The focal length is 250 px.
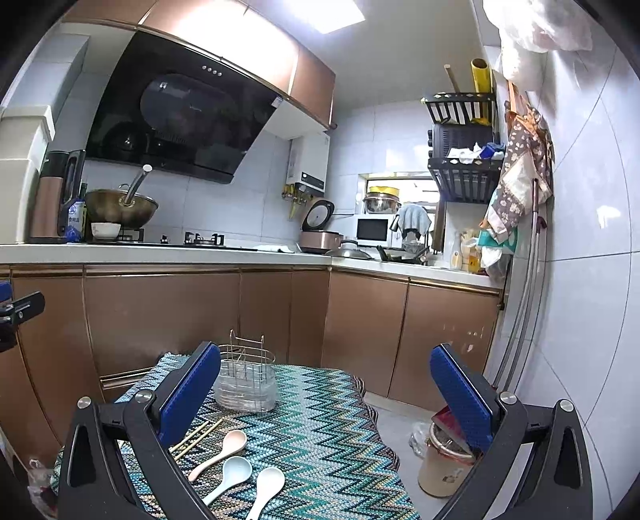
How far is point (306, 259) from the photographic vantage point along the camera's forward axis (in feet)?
3.88

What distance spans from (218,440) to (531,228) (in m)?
1.01

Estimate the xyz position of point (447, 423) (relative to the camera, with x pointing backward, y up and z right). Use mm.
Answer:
(-647, -512, 411)

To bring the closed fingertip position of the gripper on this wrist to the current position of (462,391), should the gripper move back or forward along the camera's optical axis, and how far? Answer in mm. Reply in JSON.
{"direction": "back", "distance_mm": 48}

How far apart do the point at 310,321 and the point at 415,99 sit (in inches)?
75.72

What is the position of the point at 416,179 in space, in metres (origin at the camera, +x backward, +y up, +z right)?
(-1.702, 0.715, 0.693)

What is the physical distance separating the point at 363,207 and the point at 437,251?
678mm

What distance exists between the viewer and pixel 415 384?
3.624 ft

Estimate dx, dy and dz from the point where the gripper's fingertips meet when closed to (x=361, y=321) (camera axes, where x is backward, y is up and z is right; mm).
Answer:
(-1145, -222, 188)

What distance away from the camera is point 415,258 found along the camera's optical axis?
1.48m

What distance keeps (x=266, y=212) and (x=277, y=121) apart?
63.9 cm

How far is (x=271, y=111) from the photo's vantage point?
1098 millimetres

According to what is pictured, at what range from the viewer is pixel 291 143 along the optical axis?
1.72 metres

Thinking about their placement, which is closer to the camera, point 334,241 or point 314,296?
point 314,296

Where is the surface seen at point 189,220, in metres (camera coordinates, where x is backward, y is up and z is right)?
(-1.193, 0.289, -0.755)

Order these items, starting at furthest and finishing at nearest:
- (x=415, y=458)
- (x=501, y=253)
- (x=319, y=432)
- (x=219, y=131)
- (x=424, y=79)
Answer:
(x=424, y=79) > (x=219, y=131) > (x=415, y=458) > (x=501, y=253) > (x=319, y=432)

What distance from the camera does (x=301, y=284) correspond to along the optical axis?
3.887ft

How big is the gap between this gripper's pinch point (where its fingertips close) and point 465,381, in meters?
0.07

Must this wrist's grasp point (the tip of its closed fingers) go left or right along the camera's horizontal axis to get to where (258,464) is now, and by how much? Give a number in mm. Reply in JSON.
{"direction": "left", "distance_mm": 117}

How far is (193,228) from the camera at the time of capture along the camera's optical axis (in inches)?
48.21

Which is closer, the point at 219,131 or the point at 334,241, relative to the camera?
the point at 219,131

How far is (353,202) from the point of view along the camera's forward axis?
6.330ft

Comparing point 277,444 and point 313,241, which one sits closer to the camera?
point 277,444

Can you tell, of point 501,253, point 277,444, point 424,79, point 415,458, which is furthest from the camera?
point 424,79

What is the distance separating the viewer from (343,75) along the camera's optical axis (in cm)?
142.2

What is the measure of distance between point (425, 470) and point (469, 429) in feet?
3.05

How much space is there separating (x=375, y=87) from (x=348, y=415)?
2097 mm
